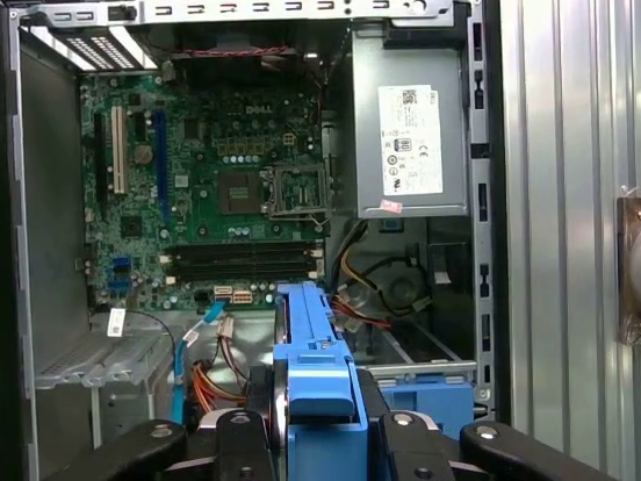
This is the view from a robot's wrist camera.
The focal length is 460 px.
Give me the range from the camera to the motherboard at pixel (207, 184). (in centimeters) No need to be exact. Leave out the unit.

47

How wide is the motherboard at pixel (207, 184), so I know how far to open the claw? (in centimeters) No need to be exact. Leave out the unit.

25

